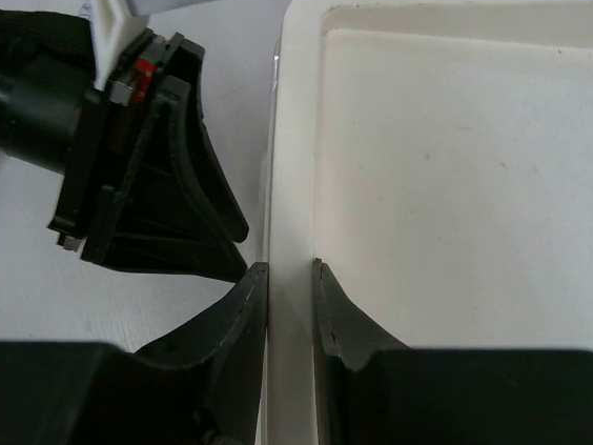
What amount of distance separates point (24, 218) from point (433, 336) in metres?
0.375

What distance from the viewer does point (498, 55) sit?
6.80 inches

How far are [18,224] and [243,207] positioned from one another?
0.660ft

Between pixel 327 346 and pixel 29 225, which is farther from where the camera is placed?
pixel 29 225

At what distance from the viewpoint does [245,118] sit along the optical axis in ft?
1.358

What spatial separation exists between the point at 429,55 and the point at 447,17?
15 mm

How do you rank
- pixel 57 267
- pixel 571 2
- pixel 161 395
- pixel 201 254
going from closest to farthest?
pixel 161 395 → pixel 571 2 → pixel 201 254 → pixel 57 267

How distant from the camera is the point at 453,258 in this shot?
156mm

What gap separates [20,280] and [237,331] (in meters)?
0.364

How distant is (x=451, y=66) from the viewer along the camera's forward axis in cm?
17.1

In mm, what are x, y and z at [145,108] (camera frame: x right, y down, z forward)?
(-63, -47, 173)

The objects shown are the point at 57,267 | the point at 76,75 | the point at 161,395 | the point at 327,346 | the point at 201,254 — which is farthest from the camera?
the point at 57,267

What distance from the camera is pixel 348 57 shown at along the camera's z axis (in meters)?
0.168

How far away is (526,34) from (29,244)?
0.404m

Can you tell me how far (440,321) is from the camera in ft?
0.497

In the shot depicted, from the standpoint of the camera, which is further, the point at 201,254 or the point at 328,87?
the point at 201,254

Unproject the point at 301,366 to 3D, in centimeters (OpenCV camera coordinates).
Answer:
(0.2, 4.7, 13.2)

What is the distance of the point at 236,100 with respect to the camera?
0.417 metres

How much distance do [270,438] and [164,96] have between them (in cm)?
13.0

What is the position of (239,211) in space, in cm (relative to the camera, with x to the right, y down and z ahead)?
(-3.7, -0.7, 27.0)

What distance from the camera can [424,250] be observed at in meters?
0.156

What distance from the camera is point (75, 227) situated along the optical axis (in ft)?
0.628

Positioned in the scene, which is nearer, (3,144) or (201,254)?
(3,144)
